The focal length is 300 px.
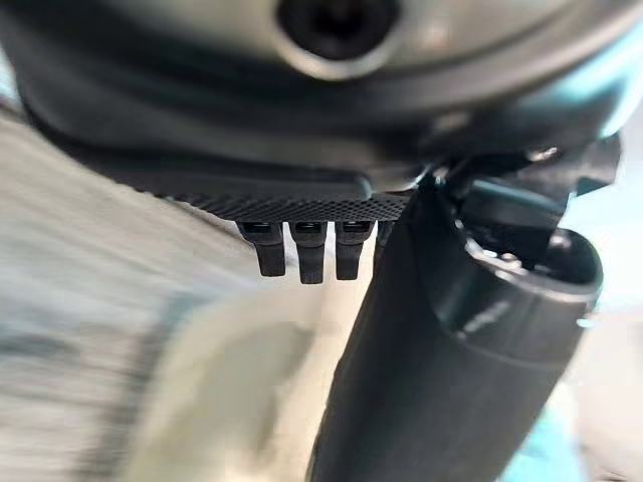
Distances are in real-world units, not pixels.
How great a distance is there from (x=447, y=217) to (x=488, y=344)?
0.026 meters

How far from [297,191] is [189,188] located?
0.023 metres

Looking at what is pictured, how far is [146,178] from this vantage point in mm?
62

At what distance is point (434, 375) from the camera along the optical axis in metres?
0.064

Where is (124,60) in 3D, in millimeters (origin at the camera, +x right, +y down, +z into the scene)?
(-31, -28, 45)

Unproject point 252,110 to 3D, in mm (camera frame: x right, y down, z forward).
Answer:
(-14, -23, 50)

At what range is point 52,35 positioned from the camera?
4.2cm

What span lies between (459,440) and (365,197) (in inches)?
2.29

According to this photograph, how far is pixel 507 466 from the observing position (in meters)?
0.073

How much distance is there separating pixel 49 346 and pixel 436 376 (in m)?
0.725

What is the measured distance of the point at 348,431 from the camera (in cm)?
8.0

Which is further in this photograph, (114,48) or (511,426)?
(511,426)

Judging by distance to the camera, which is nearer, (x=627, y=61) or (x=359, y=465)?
(x=627, y=61)

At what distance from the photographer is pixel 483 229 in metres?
0.061

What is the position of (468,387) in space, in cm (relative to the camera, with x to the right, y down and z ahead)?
(2.7, 2.8, 6.3)

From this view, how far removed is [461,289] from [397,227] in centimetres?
2.1

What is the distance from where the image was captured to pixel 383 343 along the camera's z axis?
0.236 ft

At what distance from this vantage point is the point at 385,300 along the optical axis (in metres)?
0.072

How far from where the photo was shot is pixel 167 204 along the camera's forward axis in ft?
2.373

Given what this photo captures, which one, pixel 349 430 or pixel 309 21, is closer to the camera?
pixel 309 21
